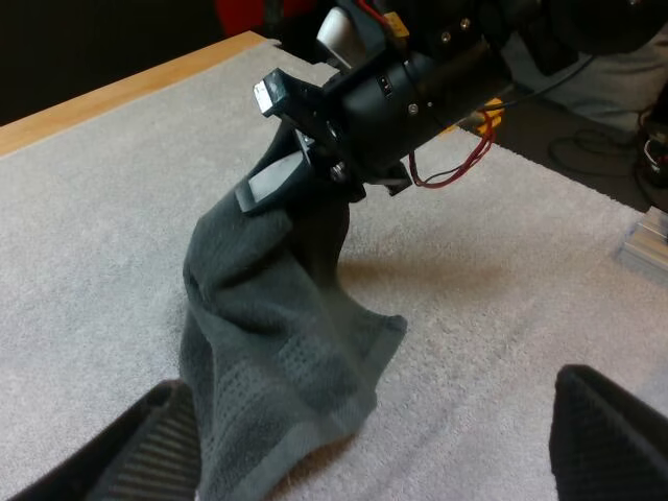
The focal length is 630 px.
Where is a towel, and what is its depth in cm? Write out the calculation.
Position in the image: (284, 357)
Opposite edges: (288, 469), (297, 216)
Size in pixels = sqrt((297 - 288)**2 + (469 - 216)**2) = 253 px
Actual size ~ 16.2 cm
Depth = focal length * actual size / size in pixels = 630 * 16.2 / 253 = 40.3 cm
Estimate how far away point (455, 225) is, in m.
0.618
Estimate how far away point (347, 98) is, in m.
0.375
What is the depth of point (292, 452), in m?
0.388
